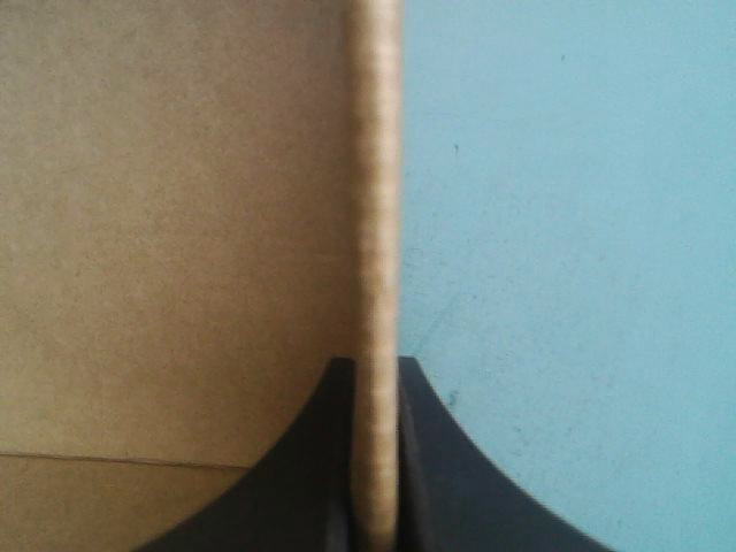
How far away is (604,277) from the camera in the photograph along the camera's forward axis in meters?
0.336

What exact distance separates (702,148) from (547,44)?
11.4 cm

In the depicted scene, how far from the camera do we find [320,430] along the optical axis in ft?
0.290

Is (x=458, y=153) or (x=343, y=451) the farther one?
(x=458, y=153)

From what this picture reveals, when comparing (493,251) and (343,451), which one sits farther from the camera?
(493,251)

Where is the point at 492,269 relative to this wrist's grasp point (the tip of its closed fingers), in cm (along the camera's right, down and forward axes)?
(7.2, -2.0, 20.8)

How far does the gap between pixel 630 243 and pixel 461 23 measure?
0.548 ft

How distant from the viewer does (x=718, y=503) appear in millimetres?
323

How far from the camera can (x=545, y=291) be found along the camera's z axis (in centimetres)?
33.2

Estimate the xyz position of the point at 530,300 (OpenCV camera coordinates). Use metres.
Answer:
(0.095, 0.030, 0.330)

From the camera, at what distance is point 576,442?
32.1 cm

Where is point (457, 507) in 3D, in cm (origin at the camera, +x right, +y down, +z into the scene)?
(1.1, 3.1, 6.9)

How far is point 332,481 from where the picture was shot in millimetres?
75

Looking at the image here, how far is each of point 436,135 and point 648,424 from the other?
20.6cm

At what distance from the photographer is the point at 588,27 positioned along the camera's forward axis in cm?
35.6

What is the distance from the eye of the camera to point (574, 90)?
1.148ft

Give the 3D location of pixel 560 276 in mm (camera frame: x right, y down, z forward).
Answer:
(114, 16, 334)

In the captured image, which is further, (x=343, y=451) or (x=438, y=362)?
(x=438, y=362)

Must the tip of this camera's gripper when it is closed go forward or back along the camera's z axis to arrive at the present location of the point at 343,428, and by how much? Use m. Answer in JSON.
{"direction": "back", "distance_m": 0.033}

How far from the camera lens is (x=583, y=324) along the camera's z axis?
331mm

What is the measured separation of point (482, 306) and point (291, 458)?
0.847 feet

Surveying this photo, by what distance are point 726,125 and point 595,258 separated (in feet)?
0.397

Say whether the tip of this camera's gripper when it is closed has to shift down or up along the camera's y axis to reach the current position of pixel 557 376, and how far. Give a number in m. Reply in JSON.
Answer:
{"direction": "down", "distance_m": 0.041}

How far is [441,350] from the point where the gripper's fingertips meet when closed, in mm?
205
